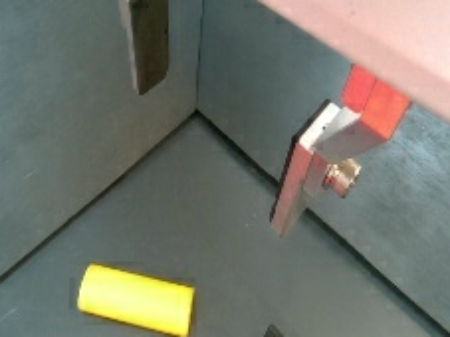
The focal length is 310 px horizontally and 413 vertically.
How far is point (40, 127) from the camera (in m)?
0.311
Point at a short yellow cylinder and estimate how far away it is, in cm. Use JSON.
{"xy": [137, 302], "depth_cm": 27.2}
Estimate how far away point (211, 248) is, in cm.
32.4
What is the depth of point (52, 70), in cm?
31.5
